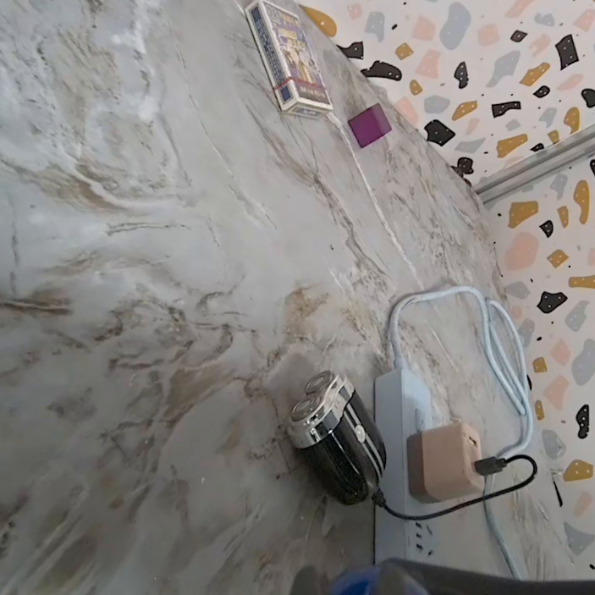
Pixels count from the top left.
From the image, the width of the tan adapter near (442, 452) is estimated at 49 millimetres.
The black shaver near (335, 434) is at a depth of 329 millimetres.
